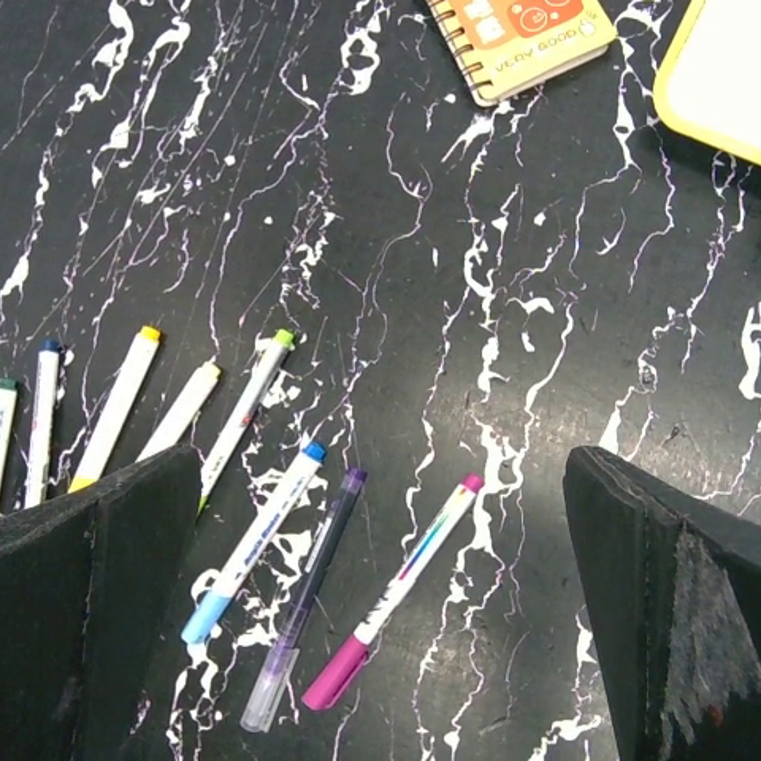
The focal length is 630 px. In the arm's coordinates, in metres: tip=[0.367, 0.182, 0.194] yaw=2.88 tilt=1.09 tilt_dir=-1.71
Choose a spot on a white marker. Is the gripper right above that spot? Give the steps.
White marker: at (140, 355)
Spot straight below the gripper: (464, 485)
Error right in the picture ≈ -0.183 m
Error up in the picture ≈ 0.073 m
Picture right, in the arm's axes = (cos(yaw), sin(yaw)) = (cos(2.88), sin(2.88)) = (-0.966, 0.259)
Picture up, in the arm's axes = (-sin(yaw), cos(yaw)) = (-0.259, -0.966)
Move = error right × picture right + error up × picture up = -0.183 × (-0.966, 0.259) + 0.073 × (-0.259, -0.966) = (0.158, -0.118) m
New position = tip + move = (0.367, 0.182) + (0.158, -0.118) = (0.525, 0.064) m
Distance to move = √(0.158² + (-0.118)²) = 0.197 m
Lined up (within 0.02 m)? 0.197 ≥ 0.02, so no
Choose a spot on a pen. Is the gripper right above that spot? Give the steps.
Pen: at (281, 657)
Spot straight below the gripper: (464, 485)
Error right in the picture ≈ -0.094 m
Error up in the picture ≈ -0.085 m
Picture right, in the arm's axes = (cos(yaw), sin(yaw)) = (cos(2.88), sin(2.88)) = (-0.966, 0.259)
Picture up, in the arm's axes = (-sin(yaw), cos(yaw)) = (-0.259, -0.966)
Move = error right × picture right + error up × picture up = -0.094 × (-0.966, 0.259) + (-0.085) × (-0.259, -0.966) = (0.113, 0.058) m
New position = tip + move = (0.367, 0.182) + (0.113, 0.058) = (0.480, 0.240) m
Distance to move = √(0.113² + 0.058²) = 0.127 m
Lined up (within 0.02 m)? 0.127 ≥ 0.02, so no
